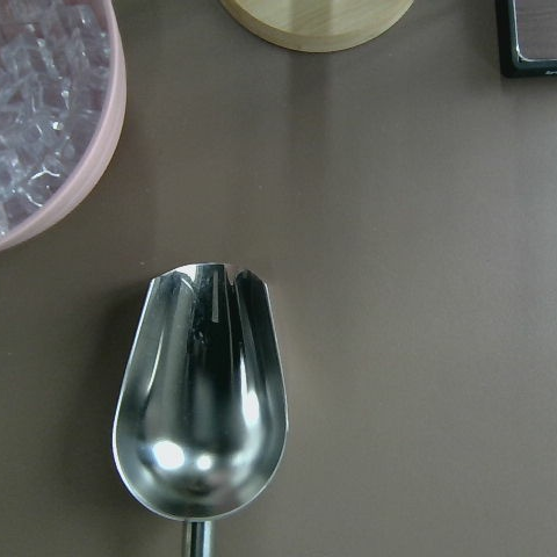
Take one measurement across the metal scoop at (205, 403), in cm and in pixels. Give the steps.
Physical span ≈ 14.6 cm
Edges: (177, 519), (239, 270)
Apparent span = √((239 - 177)² + (519 - 270)²) = 257 px
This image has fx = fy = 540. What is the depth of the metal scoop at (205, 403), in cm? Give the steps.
Depth = focal length · physical span / apparent span = 540 · 14.6 / 257 = 30.7 cm
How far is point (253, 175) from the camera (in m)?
0.34
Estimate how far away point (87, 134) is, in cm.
27.9
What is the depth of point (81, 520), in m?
0.33
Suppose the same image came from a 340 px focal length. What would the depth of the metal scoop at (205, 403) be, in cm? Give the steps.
Depth = focal length · physical span / apparent span = 340 · 14.6 / 257 = 19.3 cm
